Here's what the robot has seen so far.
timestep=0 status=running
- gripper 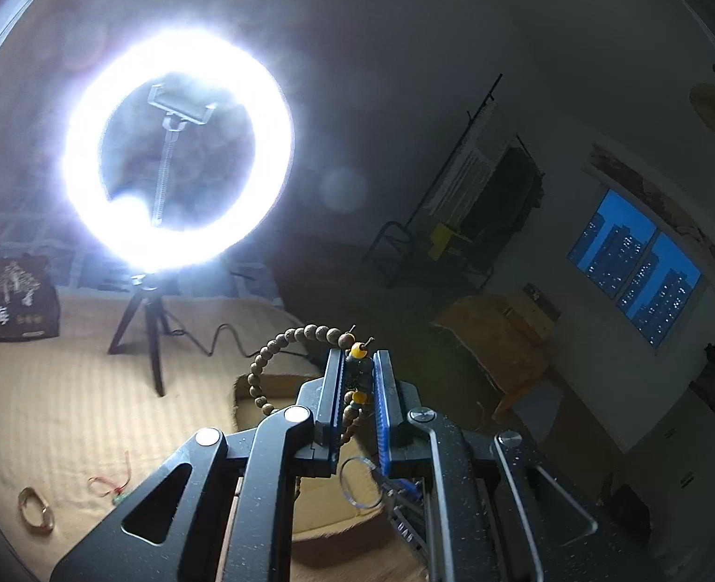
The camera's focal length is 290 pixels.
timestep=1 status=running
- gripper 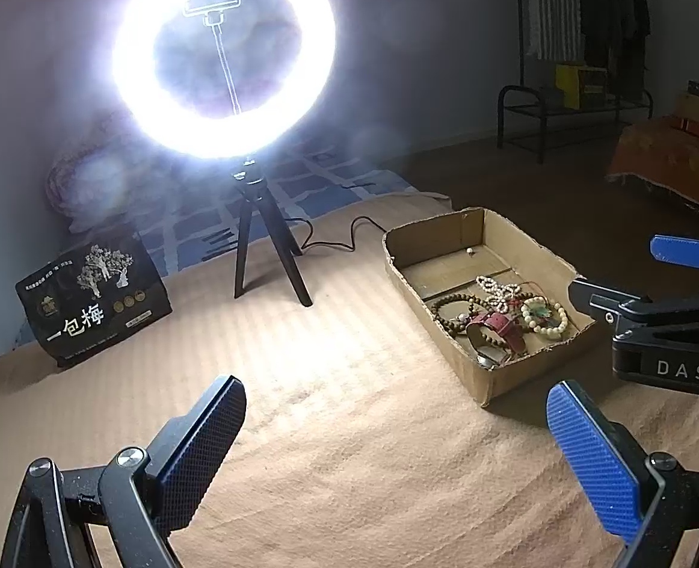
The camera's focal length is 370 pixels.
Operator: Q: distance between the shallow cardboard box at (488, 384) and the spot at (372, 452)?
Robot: 0.12 m
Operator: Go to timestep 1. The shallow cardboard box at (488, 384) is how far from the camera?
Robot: 0.30 m
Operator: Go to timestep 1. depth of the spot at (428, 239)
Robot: 0.51 m
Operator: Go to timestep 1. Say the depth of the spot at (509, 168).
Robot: 1.63 m
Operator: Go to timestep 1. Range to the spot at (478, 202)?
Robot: 1.38 m
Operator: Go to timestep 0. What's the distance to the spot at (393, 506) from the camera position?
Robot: 0.21 m
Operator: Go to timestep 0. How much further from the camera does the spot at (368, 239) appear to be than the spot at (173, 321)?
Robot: 1.73 m
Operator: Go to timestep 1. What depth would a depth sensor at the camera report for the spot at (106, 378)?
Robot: 0.44 m
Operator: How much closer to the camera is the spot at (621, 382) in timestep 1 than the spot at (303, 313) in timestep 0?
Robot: 0.98 m
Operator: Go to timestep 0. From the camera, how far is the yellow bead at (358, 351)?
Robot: 0.12 m
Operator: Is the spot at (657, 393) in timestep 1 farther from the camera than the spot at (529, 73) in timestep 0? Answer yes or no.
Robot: no
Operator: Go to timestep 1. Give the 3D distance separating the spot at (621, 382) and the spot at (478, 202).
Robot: 1.18 m
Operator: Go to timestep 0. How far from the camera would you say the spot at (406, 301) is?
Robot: 1.90 m
